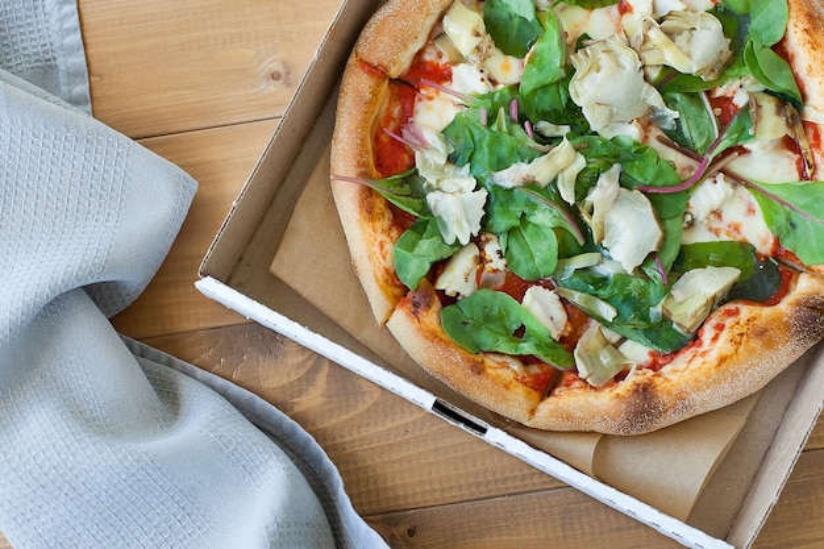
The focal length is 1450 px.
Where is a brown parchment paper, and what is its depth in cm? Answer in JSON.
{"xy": [590, 453], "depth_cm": 80.1}
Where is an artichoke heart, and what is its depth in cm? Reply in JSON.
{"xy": [612, 86], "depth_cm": 79.4}
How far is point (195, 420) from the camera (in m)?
0.82
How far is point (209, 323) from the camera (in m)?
0.86
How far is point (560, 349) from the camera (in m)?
0.80
